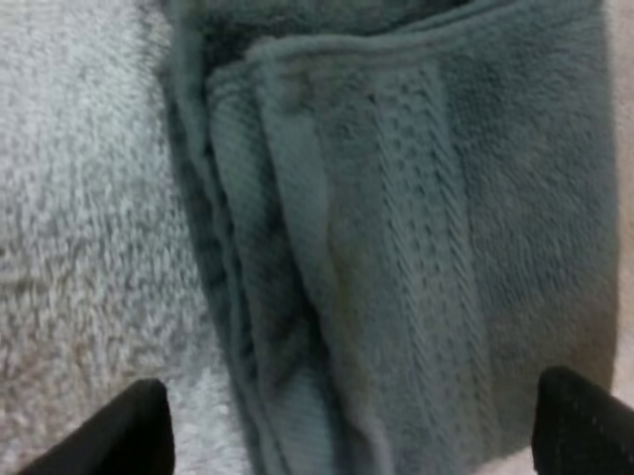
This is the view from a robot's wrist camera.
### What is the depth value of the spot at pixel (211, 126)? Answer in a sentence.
Relative to the camera, the spot at pixel (211, 126) sits at a depth of 136 mm.

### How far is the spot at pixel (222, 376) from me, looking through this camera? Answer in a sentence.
Seen from the camera, the spot at pixel (222, 376) lies at a depth of 156 mm.

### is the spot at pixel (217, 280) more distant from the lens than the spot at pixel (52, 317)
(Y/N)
Y

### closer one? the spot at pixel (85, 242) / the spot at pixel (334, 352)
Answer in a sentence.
The nearer to the camera, of the spot at pixel (85, 242) and the spot at pixel (334, 352), is the spot at pixel (85, 242).

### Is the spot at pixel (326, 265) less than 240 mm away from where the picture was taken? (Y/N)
Y

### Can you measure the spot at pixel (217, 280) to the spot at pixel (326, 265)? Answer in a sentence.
A straight line from the spot at pixel (217, 280) to the spot at pixel (326, 265) would be 27 mm long.

